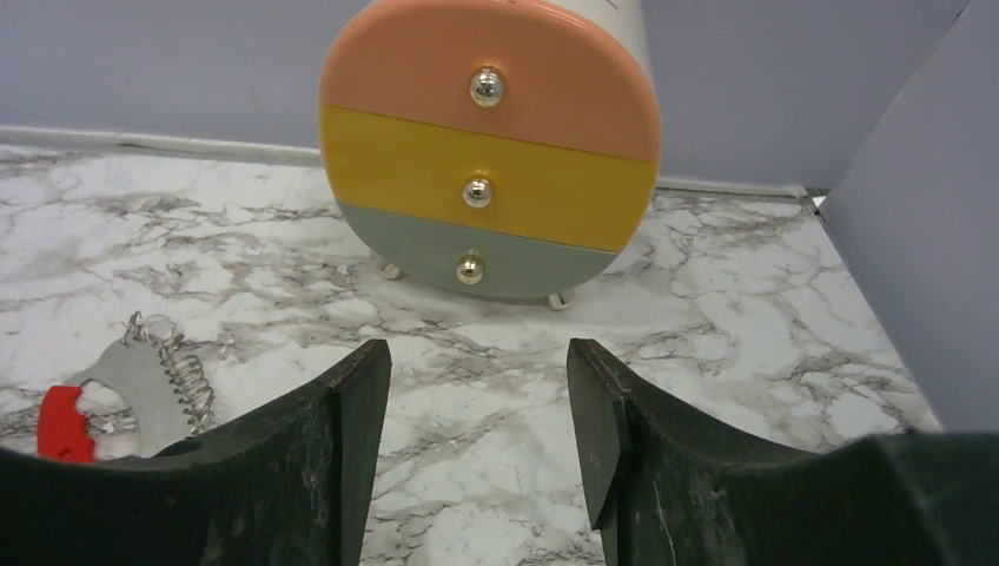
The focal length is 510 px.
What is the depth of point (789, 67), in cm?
50.8
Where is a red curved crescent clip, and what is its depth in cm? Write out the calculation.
Position in the image: (64, 441)
Edges: (38, 424), (85, 424)
Size in the image = 85 − 38 = 47 px
Real size ≈ 3.1 cm
Distance from the camera = focal length × real size / size in the image = 510 × 3.1 / 47 = 33.6 cm
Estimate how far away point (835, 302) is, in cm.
49.8
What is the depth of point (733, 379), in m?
0.427
